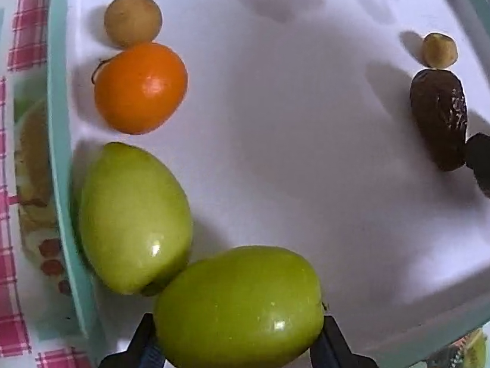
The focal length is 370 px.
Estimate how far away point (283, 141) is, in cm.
15.7
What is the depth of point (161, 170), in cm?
11.4
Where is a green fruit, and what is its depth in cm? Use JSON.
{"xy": [246, 311], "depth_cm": 9.2}
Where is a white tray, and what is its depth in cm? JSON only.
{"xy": [292, 141], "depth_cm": 15.8}
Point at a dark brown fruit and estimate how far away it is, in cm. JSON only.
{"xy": [437, 101], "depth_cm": 15.7}
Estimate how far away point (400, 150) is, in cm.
17.2
